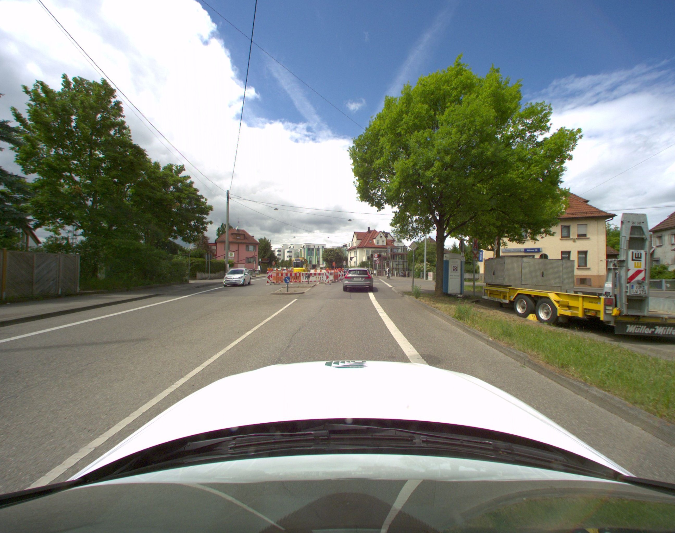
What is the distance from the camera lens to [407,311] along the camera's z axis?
856 centimetres

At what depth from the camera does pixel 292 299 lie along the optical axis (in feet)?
38.4

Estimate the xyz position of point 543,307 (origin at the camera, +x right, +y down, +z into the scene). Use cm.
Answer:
(596, 124, 749)

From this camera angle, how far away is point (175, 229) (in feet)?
76.1

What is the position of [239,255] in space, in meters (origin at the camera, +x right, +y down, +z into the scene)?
(-24.10, -2.28, 59.44)

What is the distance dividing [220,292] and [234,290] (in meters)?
1.10

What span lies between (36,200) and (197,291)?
30.0 ft

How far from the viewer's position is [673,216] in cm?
2835

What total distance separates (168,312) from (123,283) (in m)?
8.85

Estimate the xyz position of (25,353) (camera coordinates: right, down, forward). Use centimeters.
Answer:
(-586, 161, 468)

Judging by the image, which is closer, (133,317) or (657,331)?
(657,331)

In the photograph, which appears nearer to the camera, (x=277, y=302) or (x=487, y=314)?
(x=487, y=314)

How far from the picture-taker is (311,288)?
18.1 meters

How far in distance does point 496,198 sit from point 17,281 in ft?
68.0

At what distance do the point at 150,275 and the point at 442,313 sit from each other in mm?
21985

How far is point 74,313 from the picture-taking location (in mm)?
8739

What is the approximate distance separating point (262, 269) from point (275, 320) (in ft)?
185

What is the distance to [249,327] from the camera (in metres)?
6.41

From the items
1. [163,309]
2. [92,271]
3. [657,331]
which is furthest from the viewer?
[92,271]

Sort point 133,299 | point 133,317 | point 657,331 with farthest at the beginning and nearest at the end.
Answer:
point 133,299 > point 133,317 > point 657,331

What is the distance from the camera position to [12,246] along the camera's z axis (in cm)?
962

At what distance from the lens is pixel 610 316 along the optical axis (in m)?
5.66

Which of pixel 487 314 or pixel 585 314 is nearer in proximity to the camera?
pixel 585 314
